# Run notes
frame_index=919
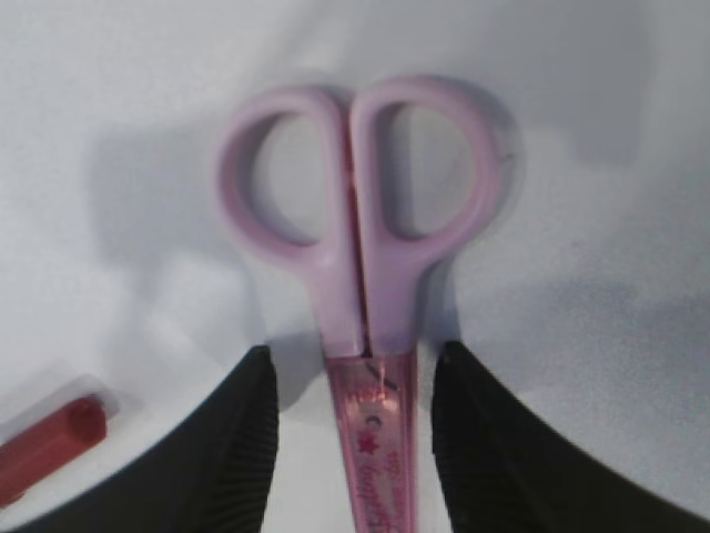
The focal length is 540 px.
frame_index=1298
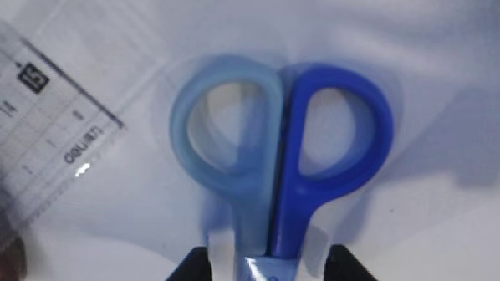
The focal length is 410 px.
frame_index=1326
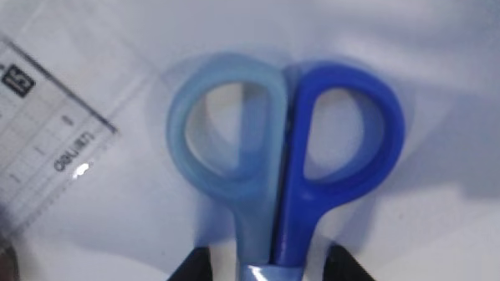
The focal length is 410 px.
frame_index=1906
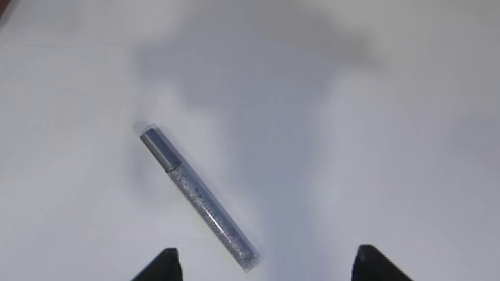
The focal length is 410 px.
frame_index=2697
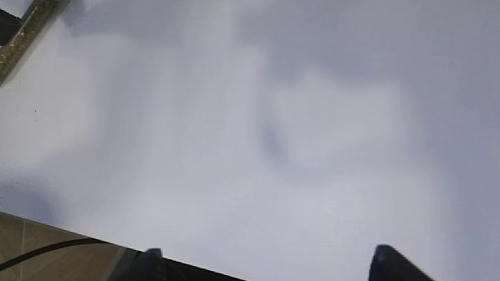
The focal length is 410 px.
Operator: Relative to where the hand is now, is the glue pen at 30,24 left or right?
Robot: left
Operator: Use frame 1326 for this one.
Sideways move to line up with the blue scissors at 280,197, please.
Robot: 0.004 m to the right
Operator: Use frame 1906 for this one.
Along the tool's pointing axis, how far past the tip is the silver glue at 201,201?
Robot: 0.168 m
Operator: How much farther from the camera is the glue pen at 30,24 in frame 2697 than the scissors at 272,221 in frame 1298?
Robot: 0.210 m
